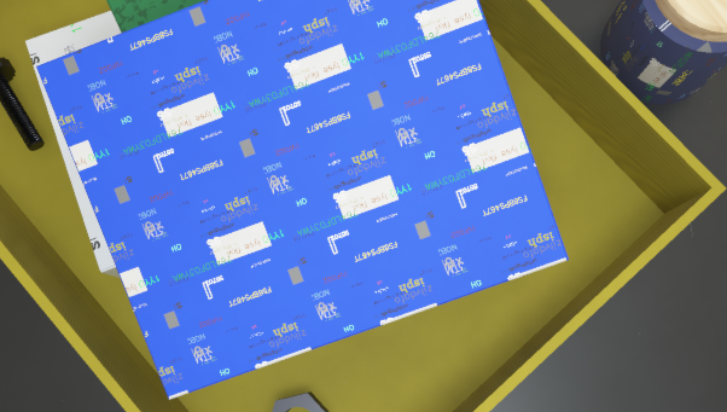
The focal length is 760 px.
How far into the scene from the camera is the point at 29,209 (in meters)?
0.475

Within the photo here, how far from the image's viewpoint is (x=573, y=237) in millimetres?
456

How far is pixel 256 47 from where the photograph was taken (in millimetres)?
340

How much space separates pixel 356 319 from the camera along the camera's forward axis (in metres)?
0.345

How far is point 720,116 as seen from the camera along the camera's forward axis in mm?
470

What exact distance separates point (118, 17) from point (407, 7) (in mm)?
169

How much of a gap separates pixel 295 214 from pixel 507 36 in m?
0.200

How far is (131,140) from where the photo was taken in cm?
34.8

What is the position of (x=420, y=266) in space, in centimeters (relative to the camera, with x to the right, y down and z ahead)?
(2.6, 2.7, 34.0)

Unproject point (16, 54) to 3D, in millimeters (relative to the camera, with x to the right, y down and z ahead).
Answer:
(-218, -95, 496)

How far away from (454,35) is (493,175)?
63mm

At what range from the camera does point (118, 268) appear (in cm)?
35.3

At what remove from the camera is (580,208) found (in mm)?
459

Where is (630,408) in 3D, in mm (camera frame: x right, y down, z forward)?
(157, 119, 438)

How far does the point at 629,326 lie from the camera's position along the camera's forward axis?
0.447 metres
